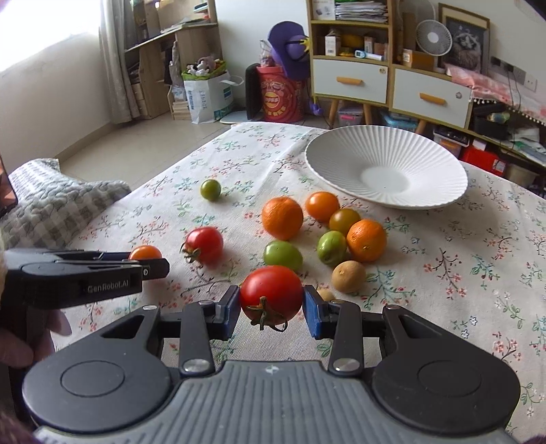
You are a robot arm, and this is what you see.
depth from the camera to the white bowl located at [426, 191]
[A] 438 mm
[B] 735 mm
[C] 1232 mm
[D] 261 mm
D
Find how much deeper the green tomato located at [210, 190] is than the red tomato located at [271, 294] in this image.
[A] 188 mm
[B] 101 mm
A
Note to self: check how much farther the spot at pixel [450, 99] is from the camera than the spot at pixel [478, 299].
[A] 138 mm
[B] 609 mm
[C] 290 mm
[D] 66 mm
B
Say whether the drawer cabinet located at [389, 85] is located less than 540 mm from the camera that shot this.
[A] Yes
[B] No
B
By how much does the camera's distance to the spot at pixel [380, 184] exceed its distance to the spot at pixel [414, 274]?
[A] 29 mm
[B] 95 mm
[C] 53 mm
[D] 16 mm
B
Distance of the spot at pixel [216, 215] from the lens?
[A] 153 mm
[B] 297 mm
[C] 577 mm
B
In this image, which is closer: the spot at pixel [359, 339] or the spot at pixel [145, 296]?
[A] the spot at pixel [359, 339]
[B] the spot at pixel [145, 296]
A
